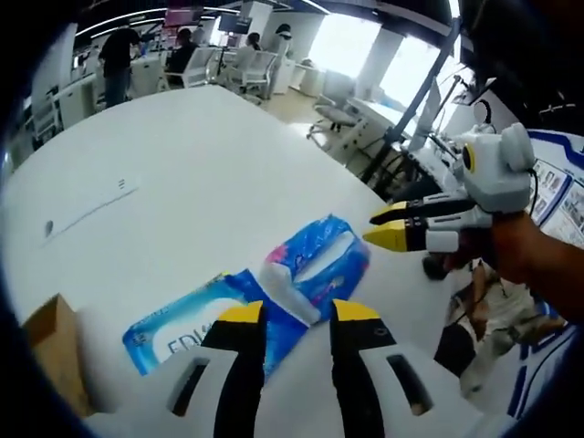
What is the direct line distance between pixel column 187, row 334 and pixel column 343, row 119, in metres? about 2.411 m
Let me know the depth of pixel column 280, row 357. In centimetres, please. about 15.1 cm
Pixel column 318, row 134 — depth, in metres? about 2.594 m
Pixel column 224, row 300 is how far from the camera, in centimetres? about 17.2 cm
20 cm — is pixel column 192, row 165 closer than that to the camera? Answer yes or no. no
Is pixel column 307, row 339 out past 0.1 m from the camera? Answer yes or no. yes
